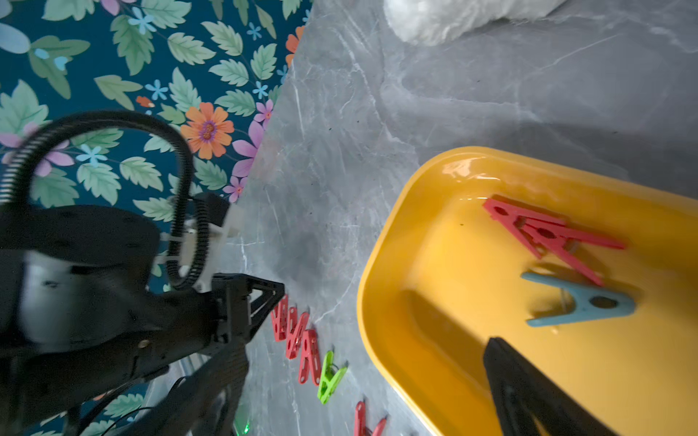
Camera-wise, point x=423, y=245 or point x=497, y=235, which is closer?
Point x=497, y=235
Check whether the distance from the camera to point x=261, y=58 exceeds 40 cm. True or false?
True
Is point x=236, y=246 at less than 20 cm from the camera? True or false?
False
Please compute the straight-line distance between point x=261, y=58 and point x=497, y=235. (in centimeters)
About 52.6 cm
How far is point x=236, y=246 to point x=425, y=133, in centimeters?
About 38.2 cm
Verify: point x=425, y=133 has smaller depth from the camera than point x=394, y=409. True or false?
False
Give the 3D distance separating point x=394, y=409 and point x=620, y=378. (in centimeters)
About 16.5 cm
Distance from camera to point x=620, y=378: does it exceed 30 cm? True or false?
False
